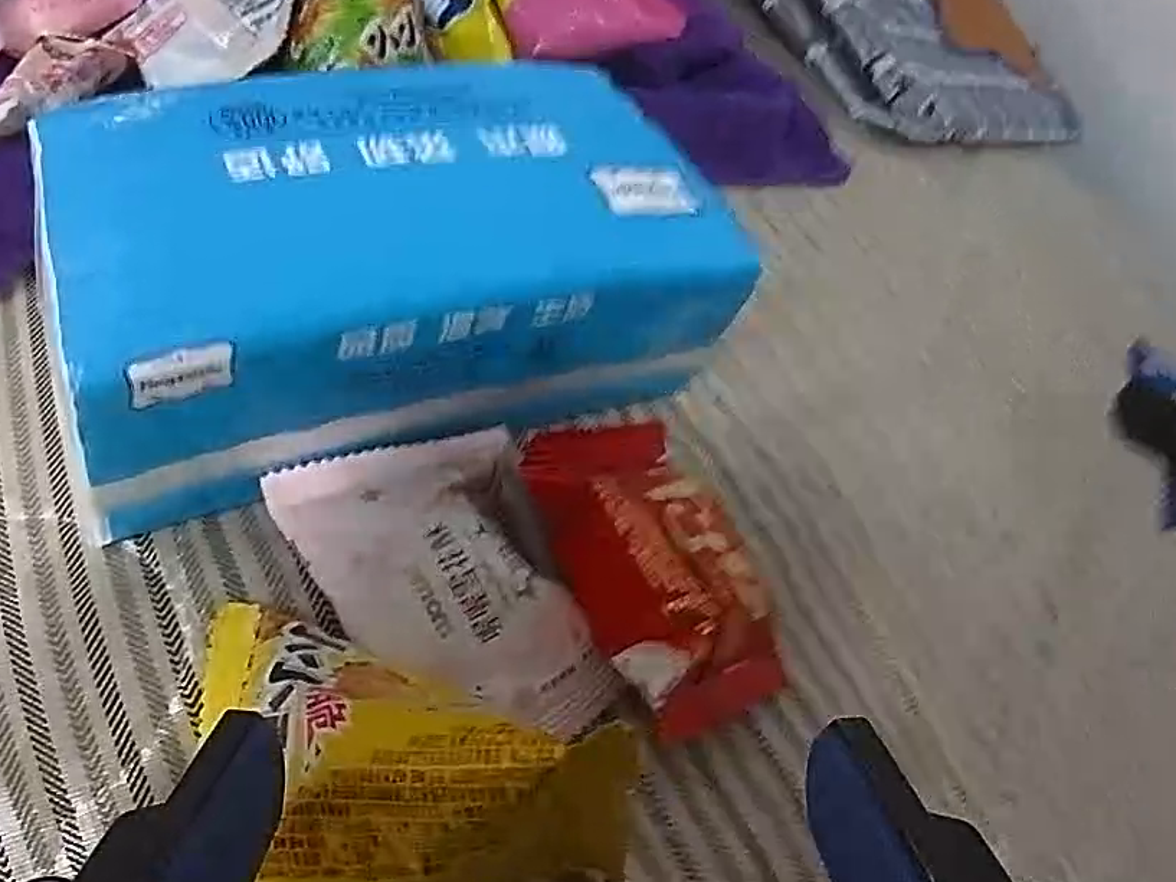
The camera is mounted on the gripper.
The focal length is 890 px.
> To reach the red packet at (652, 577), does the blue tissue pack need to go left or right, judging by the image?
right
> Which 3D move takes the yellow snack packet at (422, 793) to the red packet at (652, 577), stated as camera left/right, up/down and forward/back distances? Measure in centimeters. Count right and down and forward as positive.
[4.0, -2.9, 4.7]
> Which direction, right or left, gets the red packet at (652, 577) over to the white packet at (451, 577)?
left
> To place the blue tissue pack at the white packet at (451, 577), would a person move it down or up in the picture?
down
